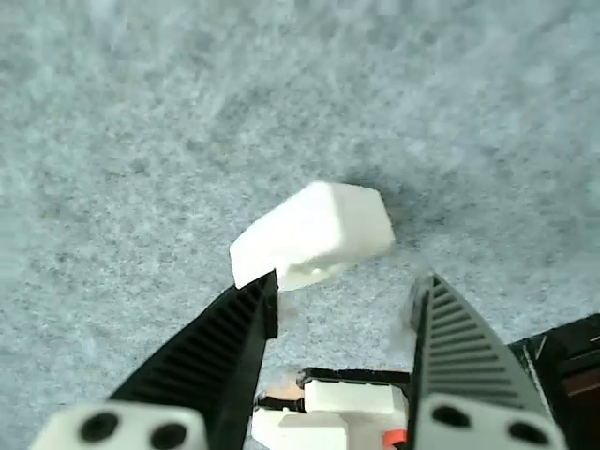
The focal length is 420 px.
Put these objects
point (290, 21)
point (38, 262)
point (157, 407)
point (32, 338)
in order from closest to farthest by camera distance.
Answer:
point (157, 407), point (290, 21), point (38, 262), point (32, 338)

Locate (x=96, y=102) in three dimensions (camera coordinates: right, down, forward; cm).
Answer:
(-5.5, -3.3, 11.4)

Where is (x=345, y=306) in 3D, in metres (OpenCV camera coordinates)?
(0.020, 0.036, 0.188)

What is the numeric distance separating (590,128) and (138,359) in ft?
0.738

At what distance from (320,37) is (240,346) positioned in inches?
2.97

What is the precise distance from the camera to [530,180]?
0.436ft

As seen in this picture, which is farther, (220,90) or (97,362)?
(97,362)

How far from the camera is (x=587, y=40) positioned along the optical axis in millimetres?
100

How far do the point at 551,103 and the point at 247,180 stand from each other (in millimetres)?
88

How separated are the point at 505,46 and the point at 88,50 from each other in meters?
0.100

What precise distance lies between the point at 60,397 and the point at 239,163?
23.3 cm

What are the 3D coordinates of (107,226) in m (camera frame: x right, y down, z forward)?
(-0.069, 0.000, 0.152)

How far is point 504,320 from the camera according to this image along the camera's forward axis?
190mm

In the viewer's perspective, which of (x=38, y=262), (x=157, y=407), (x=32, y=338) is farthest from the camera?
(x=32, y=338)

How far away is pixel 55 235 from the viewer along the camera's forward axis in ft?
0.514

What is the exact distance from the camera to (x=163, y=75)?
108mm

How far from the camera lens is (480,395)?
8.0cm

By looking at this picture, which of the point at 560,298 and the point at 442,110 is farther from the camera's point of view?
the point at 560,298

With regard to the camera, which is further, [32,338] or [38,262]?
[32,338]

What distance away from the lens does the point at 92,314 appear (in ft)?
0.645

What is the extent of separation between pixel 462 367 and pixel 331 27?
80 millimetres

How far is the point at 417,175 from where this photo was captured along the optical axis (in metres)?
0.133

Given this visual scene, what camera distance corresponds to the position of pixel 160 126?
12.0 centimetres
